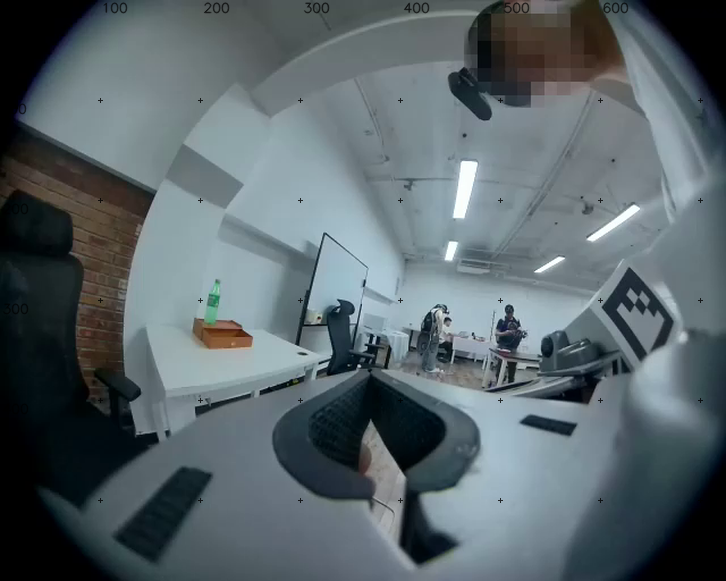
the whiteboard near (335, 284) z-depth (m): 1.87
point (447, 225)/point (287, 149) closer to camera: point (287, 149)
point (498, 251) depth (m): 4.03
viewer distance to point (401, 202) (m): 2.98
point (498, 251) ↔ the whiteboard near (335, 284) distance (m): 4.72
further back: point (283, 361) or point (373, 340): point (373, 340)
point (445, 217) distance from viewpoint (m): 3.38
